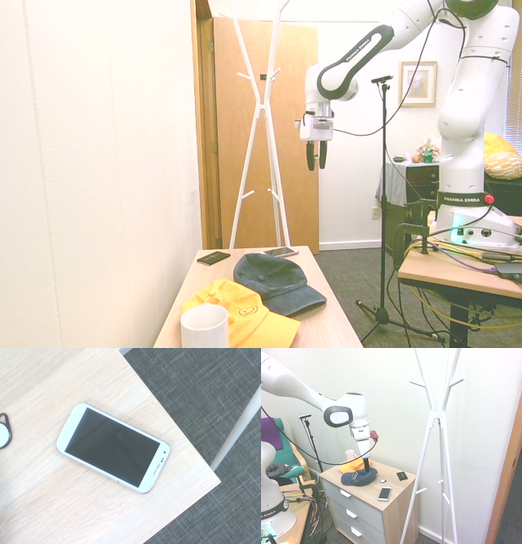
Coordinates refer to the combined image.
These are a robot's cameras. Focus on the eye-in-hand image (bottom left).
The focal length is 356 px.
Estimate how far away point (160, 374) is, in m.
1.13
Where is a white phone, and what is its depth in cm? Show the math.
Location: (114, 447)
Endpoints: (65, 424), (160, 471)
Size in pixels = √((160 − 65)² + (471 − 424)²) = 106 px
Physical size ≈ 12.1 cm
Distance from the camera = focal length × physical size / size in pixels = 356 × 12.1 / 106 = 40.6 cm
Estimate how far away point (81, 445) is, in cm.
40.6
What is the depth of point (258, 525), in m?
1.09
